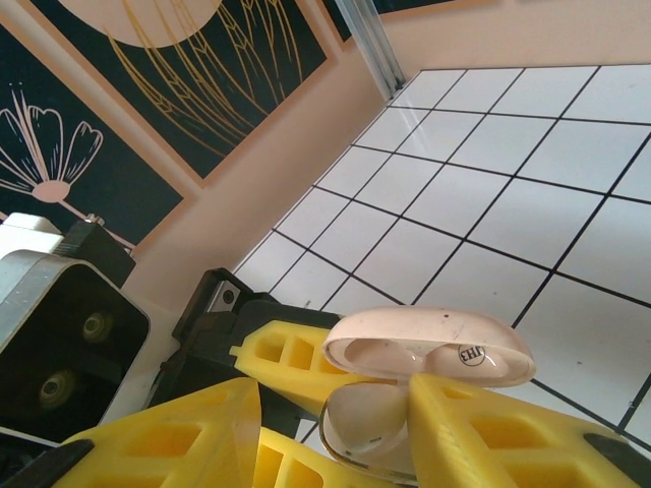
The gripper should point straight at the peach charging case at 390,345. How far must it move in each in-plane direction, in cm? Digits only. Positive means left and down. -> (-1.5, -0.1)
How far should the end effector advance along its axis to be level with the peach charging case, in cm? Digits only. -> 1.7
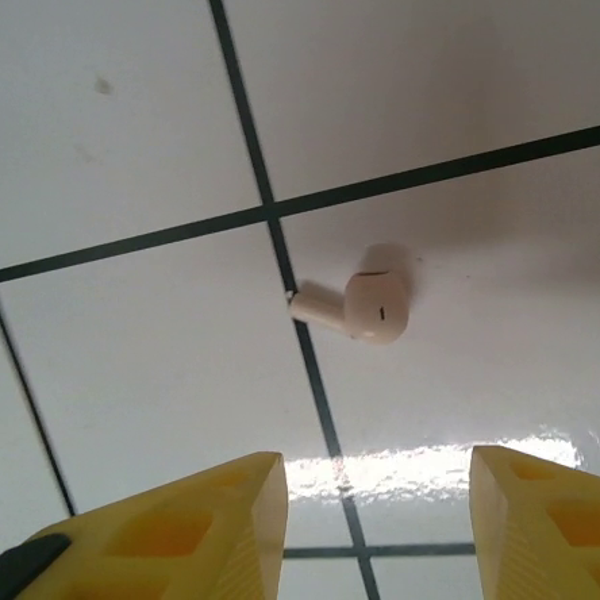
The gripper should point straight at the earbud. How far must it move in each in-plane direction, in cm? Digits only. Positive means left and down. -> (0.0, -0.9)
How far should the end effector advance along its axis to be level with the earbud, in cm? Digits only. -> 4.1
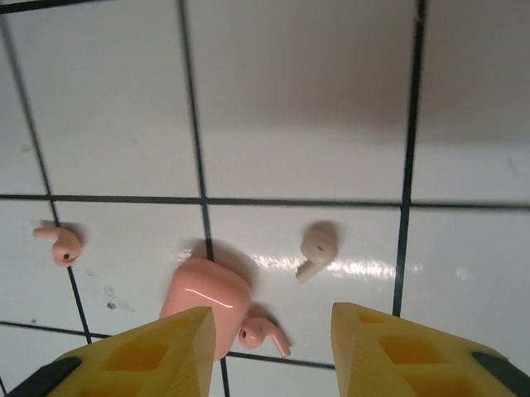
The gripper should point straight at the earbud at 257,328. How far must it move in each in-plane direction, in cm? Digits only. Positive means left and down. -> (0.6, 6.9)
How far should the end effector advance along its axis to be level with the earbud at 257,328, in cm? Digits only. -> 6.0
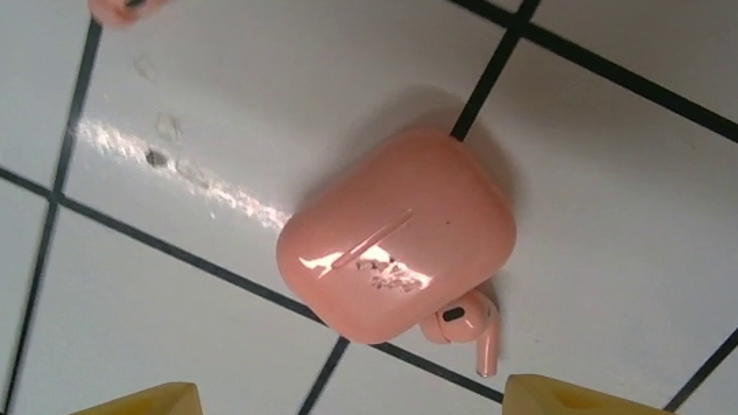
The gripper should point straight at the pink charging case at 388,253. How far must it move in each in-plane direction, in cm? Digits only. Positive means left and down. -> (-1.0, -0.3)
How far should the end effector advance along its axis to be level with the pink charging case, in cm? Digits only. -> 4.7
